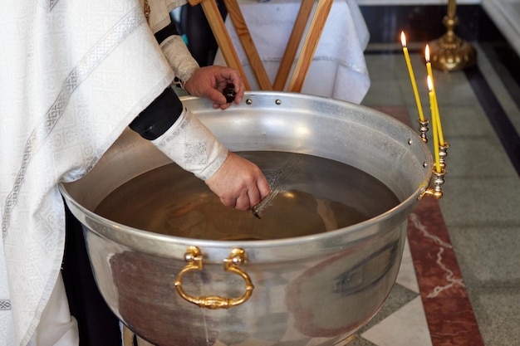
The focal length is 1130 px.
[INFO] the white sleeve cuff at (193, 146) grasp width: 0.1 metres
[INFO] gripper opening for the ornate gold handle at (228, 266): 0.1 metres
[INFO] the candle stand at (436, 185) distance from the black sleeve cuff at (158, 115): 0.5 metres
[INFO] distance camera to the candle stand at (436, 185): 1.9 metres
